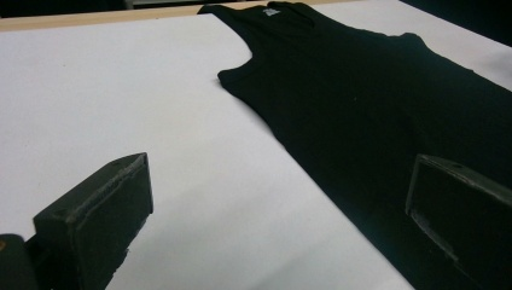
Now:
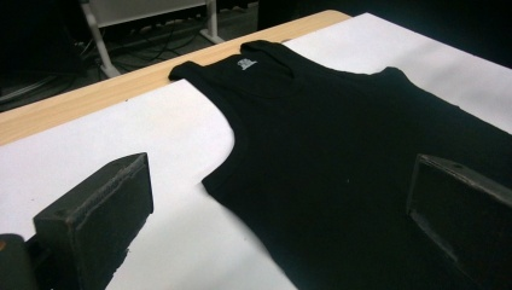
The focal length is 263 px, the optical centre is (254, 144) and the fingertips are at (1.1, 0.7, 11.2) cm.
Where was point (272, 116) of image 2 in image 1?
[289, 47]
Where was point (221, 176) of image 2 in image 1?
[236, 75]
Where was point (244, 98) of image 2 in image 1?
[265, 32]
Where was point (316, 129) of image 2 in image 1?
[330, 62]
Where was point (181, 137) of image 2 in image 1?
[203, 48]
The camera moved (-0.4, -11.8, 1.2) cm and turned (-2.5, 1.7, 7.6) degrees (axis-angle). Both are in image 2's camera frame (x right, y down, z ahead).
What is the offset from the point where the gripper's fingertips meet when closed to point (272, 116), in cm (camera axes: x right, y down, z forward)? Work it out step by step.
Same point in image 1: (289, 47)
Lens distortion: small
With the camera's turn undone = (289, 47) rotated by (2.5, -1.7, -7.6) degrees = (268, 31)
Disparity in y = 31 - 116 = -85 px
Pixels from centre = 31 - 144 = -113 px
Depth = (focal length * move down - pixels from centre * move ahead) / disparity = (263 * (-11.8) - (-113) * 1.2) / (-85) = (-3103.4 - (-135.6)) / (-85) = -2967.8 / (-85) = 34.9 cm
Right of the camera = (x - centre x) * depth / focal length = (272 - 254) * 34.9 / 263 = 2.4 cm
Down from the camera = (y - centre y) * depth / focal length = (116 - 144) * 34.9 / 263 = -3.7 cm
From the fingertips = (right, down, depth) - fingertips = (2.4, -3.7, 34.9) - (1.1, 0.7, 11.2) = (1.3, -4.4, 23.7) cm
Between the fingers? no
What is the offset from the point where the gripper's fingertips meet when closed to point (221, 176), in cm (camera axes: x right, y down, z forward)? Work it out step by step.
Same point in image 1: (236, 75)
Lens distortion: small
With the camera's turn undone = (236, 75) rotated by (2.5, -1.7, -7.6) degrees = (218, 66)
Disparity in y = 66 - 176 = -110 px
Pixels from centre = 66 - 144 = -78 px
Depth = (focal length * move down - pixels from centre * move ahead) / disparity = (263 * (-11.8) - (-78) * 1.2) / (-110) = (-3103.4 - (-93.6)) / (-110) = -3009.8 / (-110) = 27.4 cm
Right of the camera = (x - centre x) * depth / focal length = (221 - 254) * 27.4 / 263 = -3.4 cm
Down from the camera = (y - centre y) * depth / focal length = (176 - 144) * 27.4 / 263 = 3.3 cm
From the fingertips = (right, down, depth) - fingertips = (-3.4, 3.3, 27.4) - (1.1, 0.7, 11.2) = (-4.5, 2.6, 16.2) cm
Between the fingers? no
